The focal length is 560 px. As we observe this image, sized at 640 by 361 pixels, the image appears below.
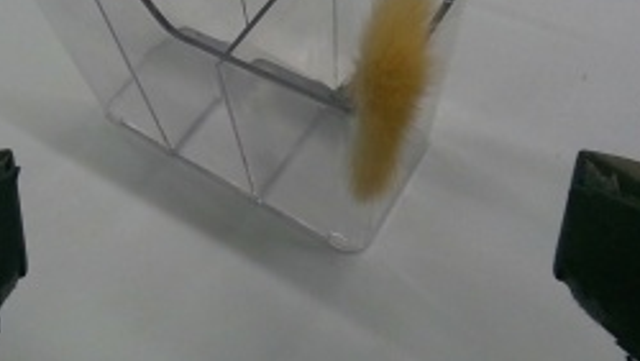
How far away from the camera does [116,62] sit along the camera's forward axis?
0.171m

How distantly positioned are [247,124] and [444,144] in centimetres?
9.2

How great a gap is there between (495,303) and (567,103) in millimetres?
86

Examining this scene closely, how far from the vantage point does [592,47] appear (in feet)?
0.783

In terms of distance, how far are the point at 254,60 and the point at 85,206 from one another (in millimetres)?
100

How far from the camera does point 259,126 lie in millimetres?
152

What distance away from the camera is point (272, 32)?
0.521ft

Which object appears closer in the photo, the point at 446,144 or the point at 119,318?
the point at 119,318

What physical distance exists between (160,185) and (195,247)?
0.031m

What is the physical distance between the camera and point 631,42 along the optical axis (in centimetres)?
23.9

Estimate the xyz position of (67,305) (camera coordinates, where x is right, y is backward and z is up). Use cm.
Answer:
(-9.0, -19.1, -4.5)

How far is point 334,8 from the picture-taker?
18.8 cm

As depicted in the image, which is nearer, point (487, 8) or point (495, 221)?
point (495, 221)

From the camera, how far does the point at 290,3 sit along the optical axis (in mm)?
159

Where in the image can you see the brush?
[392, 83]

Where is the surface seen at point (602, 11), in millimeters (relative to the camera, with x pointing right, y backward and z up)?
(117, -248, 71)

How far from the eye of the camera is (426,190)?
0.210 metres

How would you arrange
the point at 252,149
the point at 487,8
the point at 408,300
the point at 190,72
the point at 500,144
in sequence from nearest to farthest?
1. the point at 190,72
2. the point at 252,149
3. the point at 408,300
4. the point at 500,144
5. the point at 487,8
